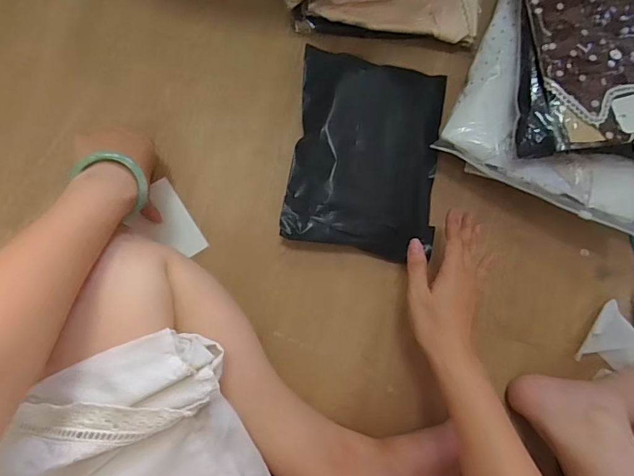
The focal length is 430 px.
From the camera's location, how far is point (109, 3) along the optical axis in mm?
537

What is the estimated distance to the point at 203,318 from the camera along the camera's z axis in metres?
0.410

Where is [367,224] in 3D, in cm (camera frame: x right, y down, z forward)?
(5.9, -1.6, 49.6)

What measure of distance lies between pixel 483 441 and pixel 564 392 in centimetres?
20.2

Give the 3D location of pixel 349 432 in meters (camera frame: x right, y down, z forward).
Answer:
(0.037, 0.219, 0.480)

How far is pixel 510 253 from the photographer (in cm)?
55.9

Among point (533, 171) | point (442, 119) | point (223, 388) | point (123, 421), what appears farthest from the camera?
point (442, 119)

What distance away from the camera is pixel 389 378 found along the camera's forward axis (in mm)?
520

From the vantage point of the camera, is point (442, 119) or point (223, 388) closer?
point (223, 388)

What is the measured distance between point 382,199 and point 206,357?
0.265 metres

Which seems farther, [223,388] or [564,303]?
[564,303]

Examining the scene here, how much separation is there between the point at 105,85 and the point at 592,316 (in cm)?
67.7

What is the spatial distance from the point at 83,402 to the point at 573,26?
1.988 feet

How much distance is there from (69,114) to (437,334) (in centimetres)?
48.9

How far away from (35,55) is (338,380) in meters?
0.536

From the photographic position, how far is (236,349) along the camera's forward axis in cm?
43.1

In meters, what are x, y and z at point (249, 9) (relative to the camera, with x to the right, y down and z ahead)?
(-0.087, -0.298, 0.557)

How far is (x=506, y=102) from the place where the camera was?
0.508 m

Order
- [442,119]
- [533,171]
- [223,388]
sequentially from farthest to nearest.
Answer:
1. [442,119]
2. [533,171]
3. [223,388]

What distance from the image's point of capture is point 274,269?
0.523m

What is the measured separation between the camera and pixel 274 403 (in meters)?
0.456

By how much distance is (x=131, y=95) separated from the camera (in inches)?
20.76

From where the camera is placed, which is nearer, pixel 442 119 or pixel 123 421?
pixel 123 421
